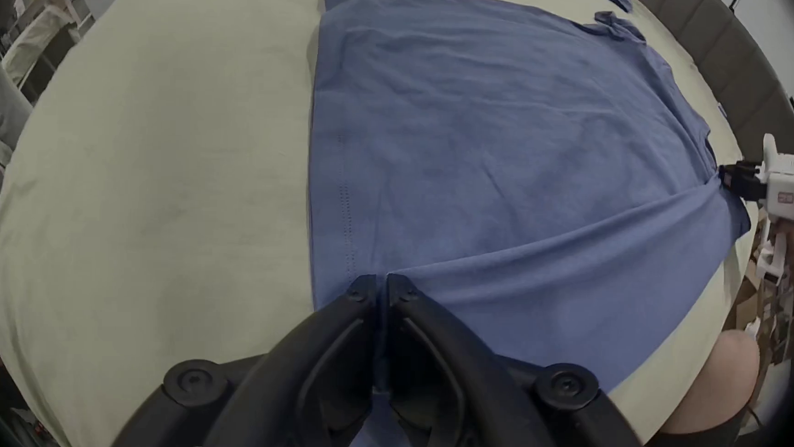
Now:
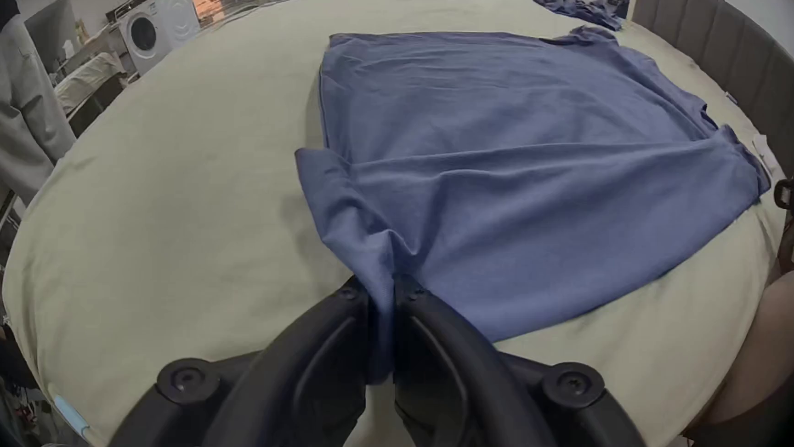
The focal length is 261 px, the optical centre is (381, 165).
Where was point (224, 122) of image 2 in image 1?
[180, 140]
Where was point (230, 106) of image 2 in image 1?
[185, 105]
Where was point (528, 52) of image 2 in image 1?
[565, 45]
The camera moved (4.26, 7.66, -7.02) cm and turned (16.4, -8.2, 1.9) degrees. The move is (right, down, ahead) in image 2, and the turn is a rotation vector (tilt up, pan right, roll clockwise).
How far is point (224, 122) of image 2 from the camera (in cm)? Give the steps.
Match in image 1: (180, 140)
Lens distortion: too large to triangulate
Estimated depth ≈ 23.6 cm
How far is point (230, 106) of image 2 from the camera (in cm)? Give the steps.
Match in image 1: (185, 105)
Lens distortion: too large to triangulate
Estimated depth ≈ 26.0 cm
